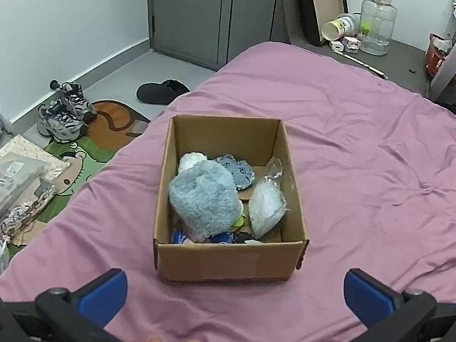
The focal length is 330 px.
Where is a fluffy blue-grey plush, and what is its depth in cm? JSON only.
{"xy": [202, 194], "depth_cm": 36.7}
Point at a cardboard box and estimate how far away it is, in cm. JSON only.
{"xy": [256, 140], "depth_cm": 47.8}
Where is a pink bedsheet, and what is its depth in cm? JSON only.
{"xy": [396, 202], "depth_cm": 47.4}
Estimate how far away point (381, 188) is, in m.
0.49
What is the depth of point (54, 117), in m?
1.12
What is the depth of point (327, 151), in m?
0.55
